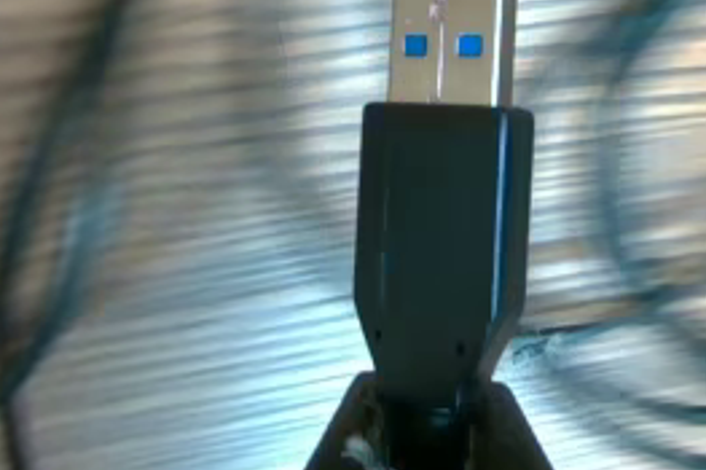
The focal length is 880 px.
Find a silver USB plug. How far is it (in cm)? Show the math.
Location: (452, 22)
Edges: (393, 39), (514, 46)
Size in the image = sqrt((514 - 393)**2 + (46 - 39)**2) = 121 px
True size ~ 1.3 cm
Depth = focal length * true size / size in the image = 880 * 1.3 / 121 = 9.5 cm
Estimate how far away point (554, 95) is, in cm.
19.3
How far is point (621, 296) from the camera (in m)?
0.209
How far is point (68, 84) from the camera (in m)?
0.171
